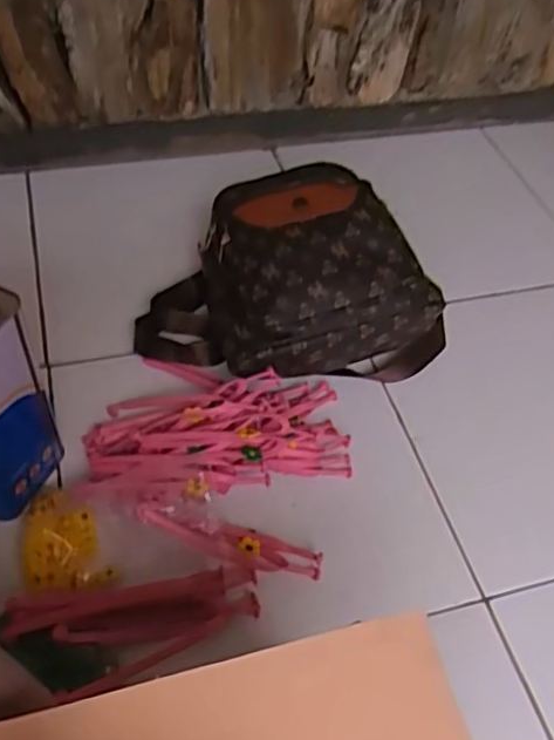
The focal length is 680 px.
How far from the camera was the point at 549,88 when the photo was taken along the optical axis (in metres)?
1.18

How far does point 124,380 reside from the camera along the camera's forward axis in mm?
822

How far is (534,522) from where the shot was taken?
0.74m

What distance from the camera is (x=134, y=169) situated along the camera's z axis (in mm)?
1056

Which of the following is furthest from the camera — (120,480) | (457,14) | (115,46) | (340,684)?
(457,14)

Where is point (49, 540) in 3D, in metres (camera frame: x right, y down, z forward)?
(-0.217, 0.163, 0.652)

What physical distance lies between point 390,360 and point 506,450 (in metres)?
0.17

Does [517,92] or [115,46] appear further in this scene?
[517,92]

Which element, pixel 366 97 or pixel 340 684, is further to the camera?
pixel 366 97

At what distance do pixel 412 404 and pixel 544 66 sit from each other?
2.302 feet

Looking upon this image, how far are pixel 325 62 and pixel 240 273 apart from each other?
0.46m

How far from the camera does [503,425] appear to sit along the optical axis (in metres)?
0.81

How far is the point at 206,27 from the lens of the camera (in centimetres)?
94.1

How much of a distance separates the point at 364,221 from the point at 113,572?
0.47m

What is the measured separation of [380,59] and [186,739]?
981 mm

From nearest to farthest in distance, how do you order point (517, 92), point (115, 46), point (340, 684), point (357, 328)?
point (340, 684) → point (357, 328) → point (115, 46) → point (517, 92)

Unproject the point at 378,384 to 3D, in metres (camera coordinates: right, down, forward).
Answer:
(0.124, 0.017, 0.826)

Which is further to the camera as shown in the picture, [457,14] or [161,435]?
[457,14]

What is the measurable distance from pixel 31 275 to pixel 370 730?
2.857ft

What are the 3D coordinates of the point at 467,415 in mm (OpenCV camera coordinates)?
(227, 54, 809)

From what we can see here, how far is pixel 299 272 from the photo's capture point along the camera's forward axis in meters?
0.75

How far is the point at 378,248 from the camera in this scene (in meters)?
0.77

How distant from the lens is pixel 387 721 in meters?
0.39
